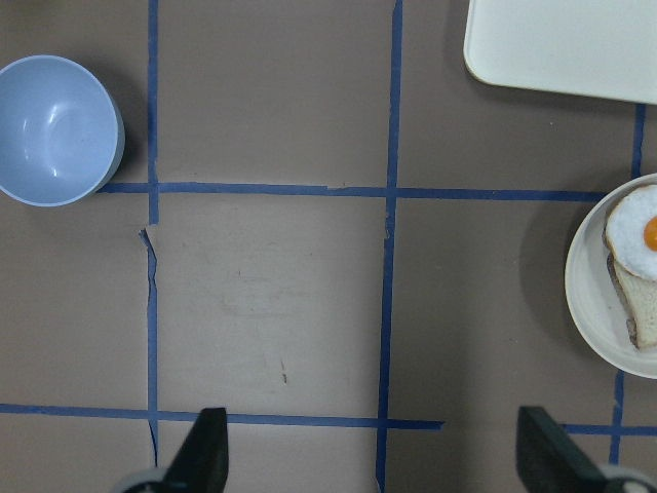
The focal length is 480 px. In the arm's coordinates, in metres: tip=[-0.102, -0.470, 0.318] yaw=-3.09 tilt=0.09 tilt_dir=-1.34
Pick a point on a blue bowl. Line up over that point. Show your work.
Blue bowl: pixel (63, 136)
Going straight down, the gripper lands at: (351, 296)
Error right in the picture ≈ -0.282 m
Error up in the picture ≈ 0.166 m
Picture right, in the arm's axes = (cos(yaw), sin(yaw)) = (cos(-3.09), sin(-3.09)) = (-0.999, -0.052)
Picture up, in the arm's axes = (-sin(yaw), cos(yaw)) = (0.052, -0.999)
Move = error right * picture right + error up * picture up = -0.282 * (-0.999, -0.052) + 0.166 * (0.052, -0.999) = (0.290, -0.151) m
New position = tip + move = (-0.102, -0.470) + (0.290, -0.151) = (0.188, -0.621) m
Length of the move = sqrt(0.290^2 + (-0.151)^2) = 0.327 m
Lined up already (within 0.02 m)? 0.327 >= 0.02, so no
